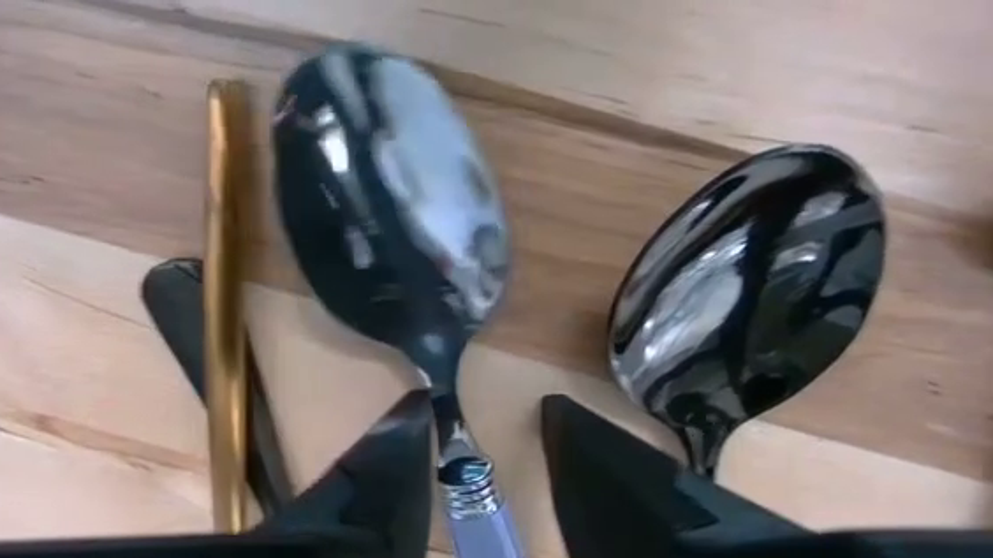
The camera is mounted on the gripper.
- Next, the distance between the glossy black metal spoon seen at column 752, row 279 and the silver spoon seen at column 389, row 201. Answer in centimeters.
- I'd say 5.2 cm.
